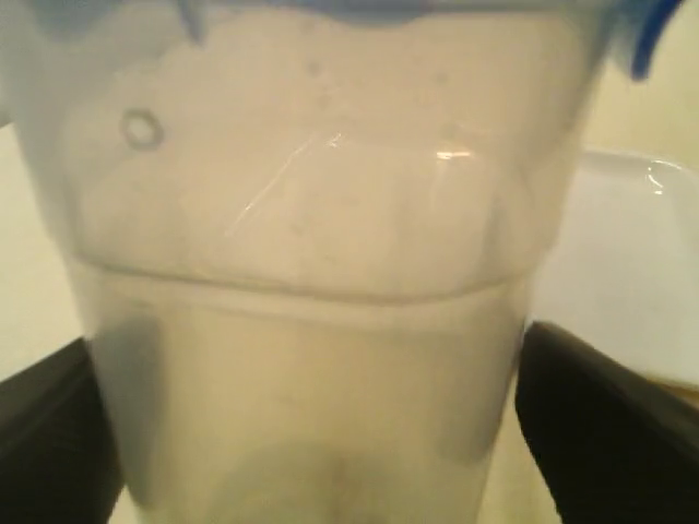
I'd like the distance from the camera to the spot at pixel (x=494, y=496).
7.1 in
What distance separates the spot at pixel (x=33, y=212) from the spot at pixel (x=668, y=341)?
13.7 in
What's the 3D distance the spot at pixel (x=648, y=357) to the spot at pixel (x=674, y=235)?
4.0 in
